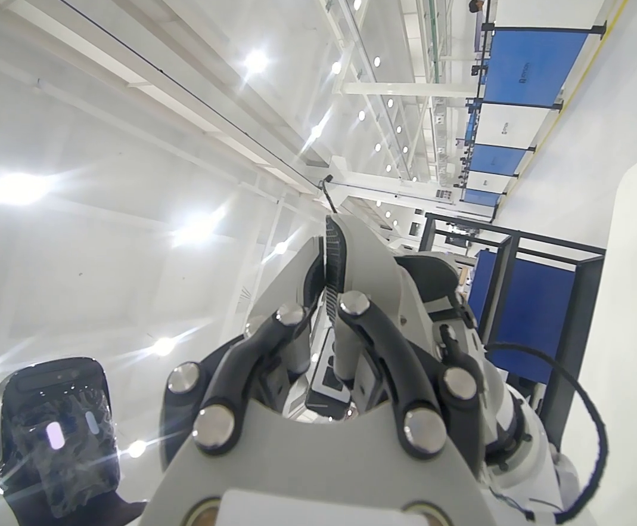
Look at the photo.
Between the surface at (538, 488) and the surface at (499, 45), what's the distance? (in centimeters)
415cm or so.

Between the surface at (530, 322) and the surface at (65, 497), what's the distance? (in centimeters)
177cm or so.

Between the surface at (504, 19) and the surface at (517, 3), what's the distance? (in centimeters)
21cm or so.

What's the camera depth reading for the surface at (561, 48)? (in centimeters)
The surface at (561, 48) sits about 273cm away.

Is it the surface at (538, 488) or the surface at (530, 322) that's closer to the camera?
That would be the surface at (538, 488).

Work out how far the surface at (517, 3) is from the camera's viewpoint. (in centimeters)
The depth is 248cm.

